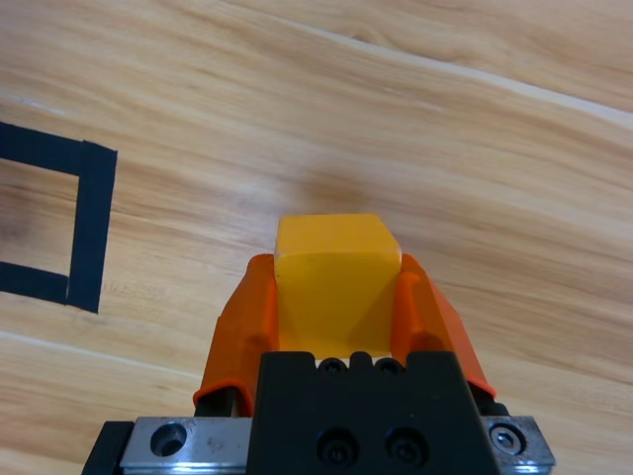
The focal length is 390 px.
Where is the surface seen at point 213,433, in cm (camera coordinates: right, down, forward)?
(-2.1, 3.8, 7.9)

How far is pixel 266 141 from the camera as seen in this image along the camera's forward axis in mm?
214

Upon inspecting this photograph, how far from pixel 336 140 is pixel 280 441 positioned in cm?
17.4

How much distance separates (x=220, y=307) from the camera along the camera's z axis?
240 millimetres

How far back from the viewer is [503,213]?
224 millimetres

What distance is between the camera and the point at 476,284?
0.772 feet

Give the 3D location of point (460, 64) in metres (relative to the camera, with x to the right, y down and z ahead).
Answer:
(0.076, -0.096, 0.203)

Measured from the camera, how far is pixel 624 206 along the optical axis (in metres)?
0.222

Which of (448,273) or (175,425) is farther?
(448,273)

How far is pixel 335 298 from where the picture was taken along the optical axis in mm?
132

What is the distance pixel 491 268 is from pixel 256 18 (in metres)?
0.192

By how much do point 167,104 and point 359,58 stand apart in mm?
106

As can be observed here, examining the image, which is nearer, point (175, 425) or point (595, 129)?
point (175, 425)

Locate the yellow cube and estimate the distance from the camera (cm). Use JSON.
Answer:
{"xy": [335, 276], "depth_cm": 12.9}

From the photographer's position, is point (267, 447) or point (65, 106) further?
point (65, 106)

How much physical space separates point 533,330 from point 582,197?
85mm

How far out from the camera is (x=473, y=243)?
0.229m

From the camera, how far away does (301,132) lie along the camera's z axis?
21.3cm
